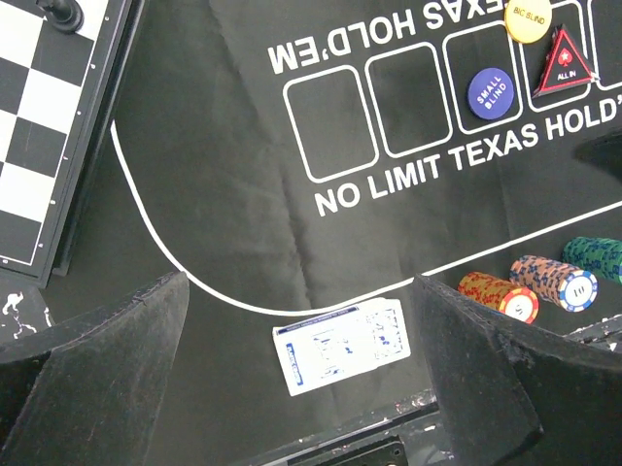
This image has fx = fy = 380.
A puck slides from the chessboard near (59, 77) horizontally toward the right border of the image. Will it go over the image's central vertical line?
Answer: yes
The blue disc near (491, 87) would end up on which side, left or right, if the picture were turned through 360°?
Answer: right
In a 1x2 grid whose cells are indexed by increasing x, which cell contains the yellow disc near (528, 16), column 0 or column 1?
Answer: column 1
